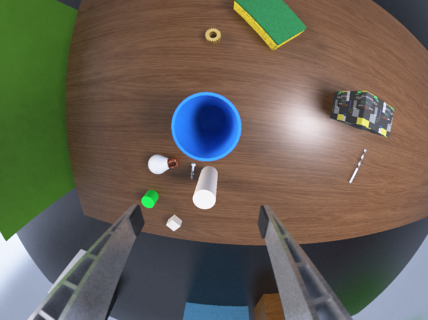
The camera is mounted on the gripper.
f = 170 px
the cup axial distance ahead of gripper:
19.0 cm
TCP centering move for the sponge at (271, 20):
9.3 cm right, 19.7 cm up
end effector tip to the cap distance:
22.4 cm
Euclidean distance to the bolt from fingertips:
19.6 cm
